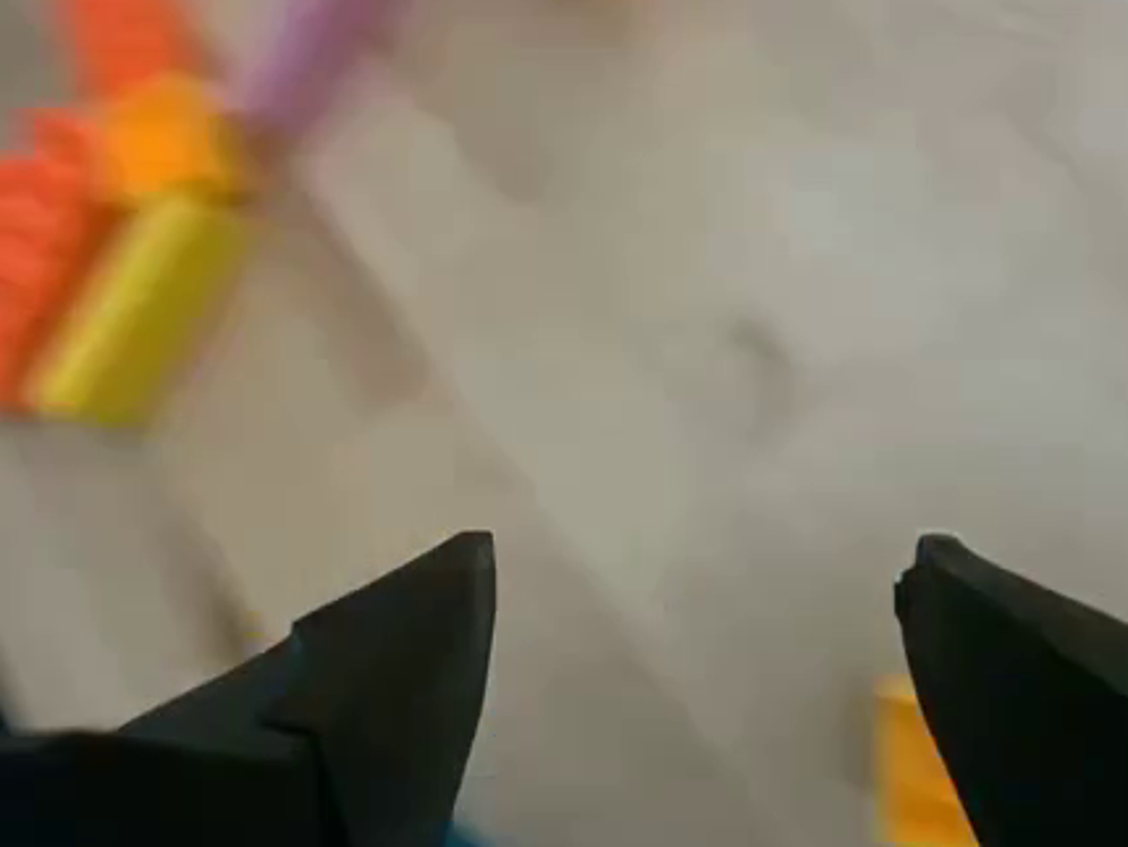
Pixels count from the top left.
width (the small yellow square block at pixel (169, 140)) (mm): 37
